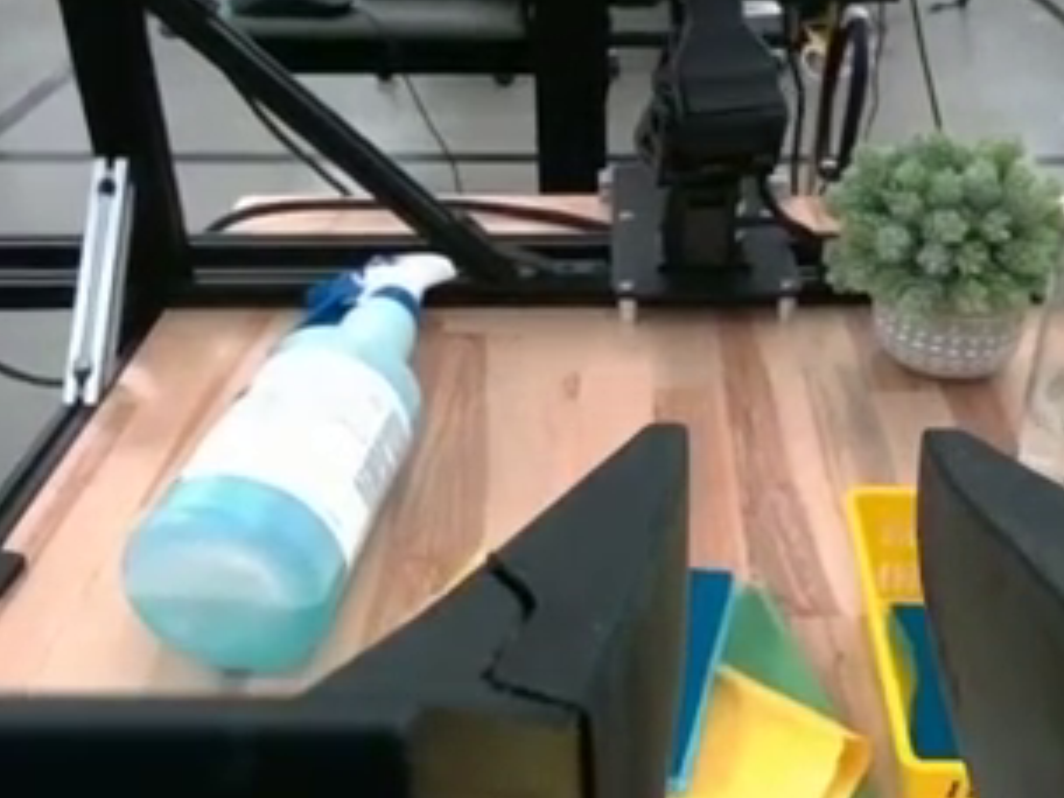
grip width for the small white bottle seen at (246, 547): 0.080 m
closer: the small white bottle seen at (246, 547) or the green plant: the small white bottle
the yellow cloth seen at (782, 764) z-depth: 0.439 m
